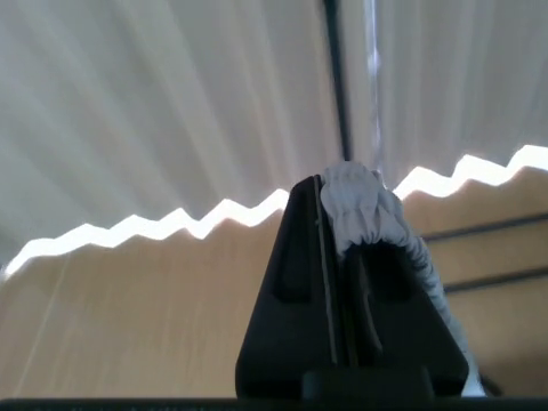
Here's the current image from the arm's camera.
Who is nearer to the camera, the spot at pixel (43, 367) or the spot at pixel (232, 41)?
=> spot at pixel (232, 41)
What's the depth to the spot at pixel (212, 69) (metres)?
=> 0.830
Please report the distance between the lens and the spot at pixel (236, 82). (in metres)
=> 0.869
Estimate the camera's range to the spot at pixel (188, 103). (in metres)
=> 0.907
Distance from camera to the spot at pixel (369, 145): does it exceed 0.5m?
=> Yes.
Between the spot at pixel (212, 69) and the spot at pixel (484, 346), what's the distance (metres)?
=> 0.892
Please compute the straight-line distance between the spot at pixel (369, 145) and the spot at pixel (188, 103). (in metres)
=> 0.479
